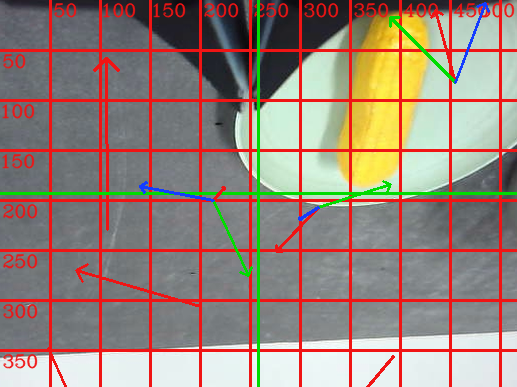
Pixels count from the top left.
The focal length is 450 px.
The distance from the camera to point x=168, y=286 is 533mm.
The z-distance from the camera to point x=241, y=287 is 559mm.
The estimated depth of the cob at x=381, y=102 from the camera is 255mm.
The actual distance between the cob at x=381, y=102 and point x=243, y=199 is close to 171mm.
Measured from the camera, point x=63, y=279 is 484mm away.
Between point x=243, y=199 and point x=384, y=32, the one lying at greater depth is point x=243, y=199.
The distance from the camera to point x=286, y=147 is 329mm.
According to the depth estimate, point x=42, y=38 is 241mm from the camera.
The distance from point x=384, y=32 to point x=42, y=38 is 179mm.
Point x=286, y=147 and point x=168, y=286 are 278mm apart.
